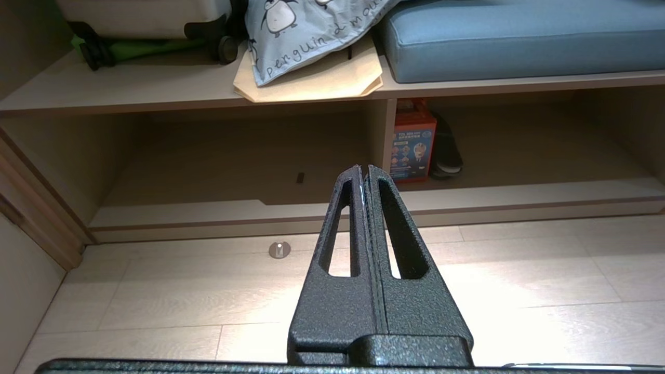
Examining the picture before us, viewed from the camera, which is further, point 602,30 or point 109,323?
point 109,323

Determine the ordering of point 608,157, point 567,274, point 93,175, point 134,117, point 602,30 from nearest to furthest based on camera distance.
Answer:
point 602,30
point 567,274
point 93,175
point 608,157
point 134,117

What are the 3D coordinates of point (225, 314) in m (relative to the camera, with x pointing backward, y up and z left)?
(-0.792, -0.292, 0.256)

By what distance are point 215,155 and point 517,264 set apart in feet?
3.044

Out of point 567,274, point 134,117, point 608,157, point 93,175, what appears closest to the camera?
point 567,274

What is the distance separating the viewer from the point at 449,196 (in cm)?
93.2

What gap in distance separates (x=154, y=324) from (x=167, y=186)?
0.398 metres

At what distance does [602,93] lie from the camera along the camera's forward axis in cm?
112.4

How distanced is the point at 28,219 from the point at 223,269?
0.452 meters

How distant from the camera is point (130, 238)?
92.7 centimetres

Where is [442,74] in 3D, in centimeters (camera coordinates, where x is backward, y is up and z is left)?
(-66.4, 22.6, -21.1)

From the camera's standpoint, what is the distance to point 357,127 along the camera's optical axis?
118.5cm

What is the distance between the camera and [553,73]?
676 mm

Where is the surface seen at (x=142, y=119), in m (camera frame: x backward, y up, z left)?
(-1.166, 0.243, 0.662)

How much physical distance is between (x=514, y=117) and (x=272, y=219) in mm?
908

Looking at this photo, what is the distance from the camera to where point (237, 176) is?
1.021 metres

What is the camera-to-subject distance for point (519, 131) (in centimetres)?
113.0

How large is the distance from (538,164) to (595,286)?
1.202ft

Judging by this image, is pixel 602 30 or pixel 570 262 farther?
pixel 570 262

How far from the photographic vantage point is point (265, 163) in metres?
1.057

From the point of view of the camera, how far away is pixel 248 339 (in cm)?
74.9

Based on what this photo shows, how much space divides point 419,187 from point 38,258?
979mm
